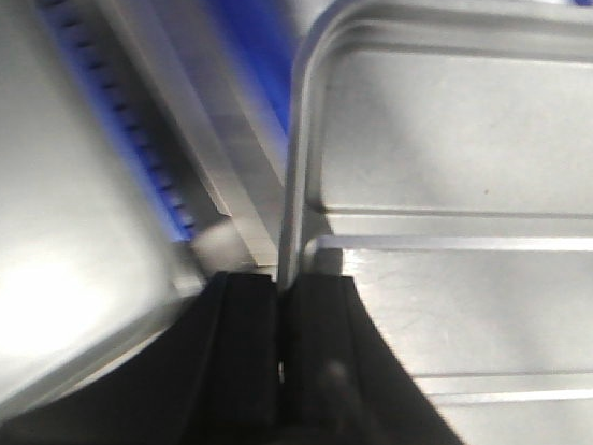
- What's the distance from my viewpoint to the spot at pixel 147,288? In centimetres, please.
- Roughly 29.1 cm
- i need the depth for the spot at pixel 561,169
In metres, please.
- Roughly 0.144 m
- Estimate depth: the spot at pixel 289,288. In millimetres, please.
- Roughly 108 mm
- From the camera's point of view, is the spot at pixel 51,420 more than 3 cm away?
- Yes
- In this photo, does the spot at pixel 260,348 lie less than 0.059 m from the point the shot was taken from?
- No
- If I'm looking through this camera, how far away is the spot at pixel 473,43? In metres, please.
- Roughly 0.125 m
